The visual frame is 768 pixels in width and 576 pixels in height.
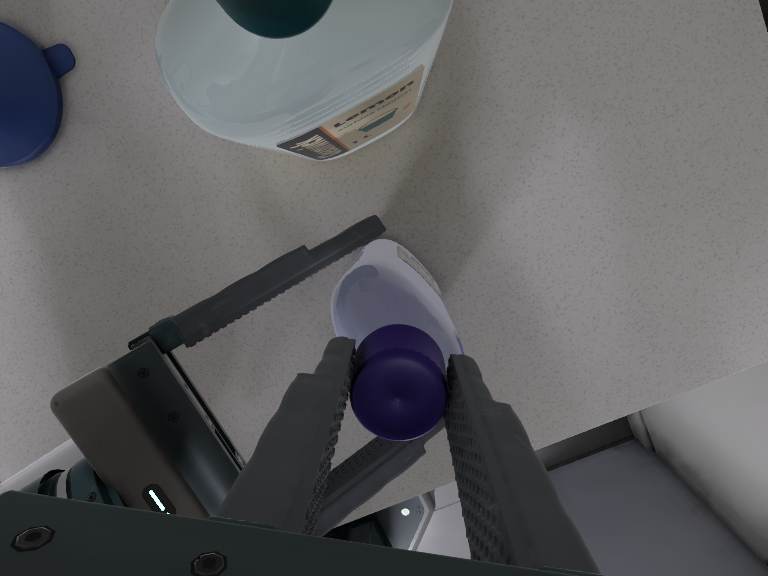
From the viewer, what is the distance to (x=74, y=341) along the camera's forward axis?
43.3 centimetres

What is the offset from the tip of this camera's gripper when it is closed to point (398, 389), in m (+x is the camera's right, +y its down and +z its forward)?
(-0.001, 0.003, -0.024)

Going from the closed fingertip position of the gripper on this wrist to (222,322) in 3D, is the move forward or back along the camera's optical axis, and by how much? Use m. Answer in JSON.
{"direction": "forward", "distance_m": 0.027}

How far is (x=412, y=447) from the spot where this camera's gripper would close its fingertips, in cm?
8.0

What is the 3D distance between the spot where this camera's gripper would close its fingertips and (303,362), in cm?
24.1

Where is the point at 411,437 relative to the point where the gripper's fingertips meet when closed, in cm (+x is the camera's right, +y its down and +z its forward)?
(0.4, 2.2, -2.0)

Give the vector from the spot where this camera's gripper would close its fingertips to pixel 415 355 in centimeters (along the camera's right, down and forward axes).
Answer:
(0.5, -1.1, -2.7)

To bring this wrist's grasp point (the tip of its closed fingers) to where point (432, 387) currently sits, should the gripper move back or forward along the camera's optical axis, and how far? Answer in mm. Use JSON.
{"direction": "back", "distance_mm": 24}

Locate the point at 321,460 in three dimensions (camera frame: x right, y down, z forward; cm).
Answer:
(-1.5, 4.1, 11.3)

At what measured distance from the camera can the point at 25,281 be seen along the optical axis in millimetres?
423

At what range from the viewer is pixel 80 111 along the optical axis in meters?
0.39

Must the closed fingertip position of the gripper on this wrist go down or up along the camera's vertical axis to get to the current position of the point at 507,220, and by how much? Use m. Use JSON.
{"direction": "up", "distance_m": 0.093}

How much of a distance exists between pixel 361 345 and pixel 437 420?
46mm

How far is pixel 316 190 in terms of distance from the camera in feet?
1.31

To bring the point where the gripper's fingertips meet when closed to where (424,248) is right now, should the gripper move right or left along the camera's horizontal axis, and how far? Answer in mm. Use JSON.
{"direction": "right", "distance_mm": 28}

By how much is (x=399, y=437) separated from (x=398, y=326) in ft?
0.15

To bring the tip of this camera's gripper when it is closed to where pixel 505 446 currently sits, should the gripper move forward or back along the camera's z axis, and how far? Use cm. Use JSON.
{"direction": "back", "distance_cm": 7.7}

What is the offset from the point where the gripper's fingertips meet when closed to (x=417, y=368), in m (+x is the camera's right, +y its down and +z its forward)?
(0.006, -0.006, -0.026)

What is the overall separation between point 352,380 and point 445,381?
36 mm

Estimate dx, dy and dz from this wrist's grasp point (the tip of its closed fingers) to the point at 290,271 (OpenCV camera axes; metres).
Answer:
(-0.055, -0.045, 0.038)
